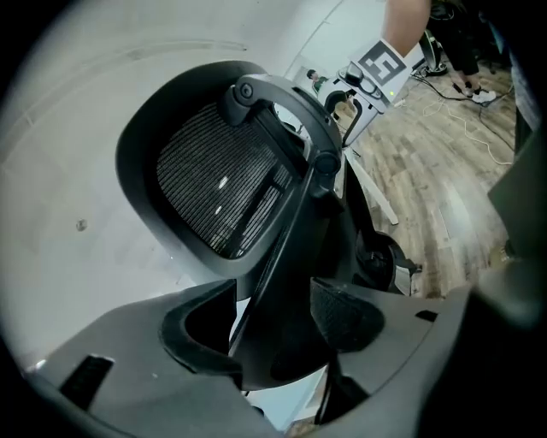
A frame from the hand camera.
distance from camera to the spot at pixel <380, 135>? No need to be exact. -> roughly 192 cm
